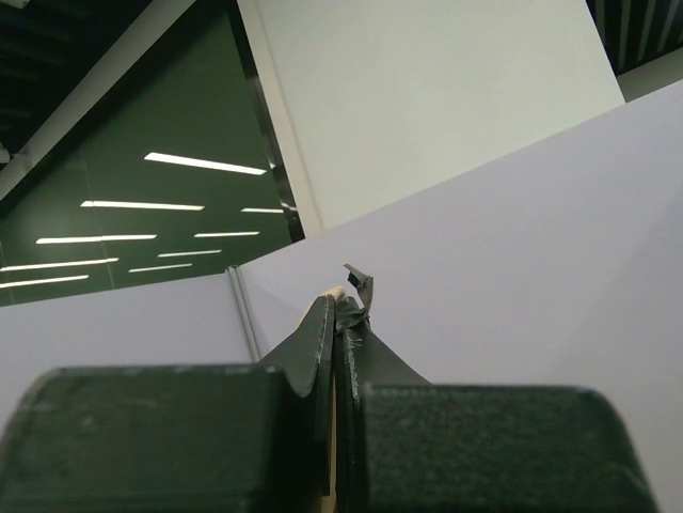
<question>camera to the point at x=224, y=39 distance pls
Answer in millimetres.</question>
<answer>about 1602 mm</answer>
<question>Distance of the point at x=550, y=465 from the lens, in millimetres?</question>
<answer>about 30 mm</answer>
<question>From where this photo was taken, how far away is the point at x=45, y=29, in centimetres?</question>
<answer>about 185.4 cm</answer>
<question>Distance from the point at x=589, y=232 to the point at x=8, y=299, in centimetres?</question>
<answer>about 346.9 cm</answer>
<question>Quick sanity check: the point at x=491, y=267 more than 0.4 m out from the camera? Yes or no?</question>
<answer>yes</answer>
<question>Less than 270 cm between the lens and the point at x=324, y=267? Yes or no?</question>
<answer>yes</answer>
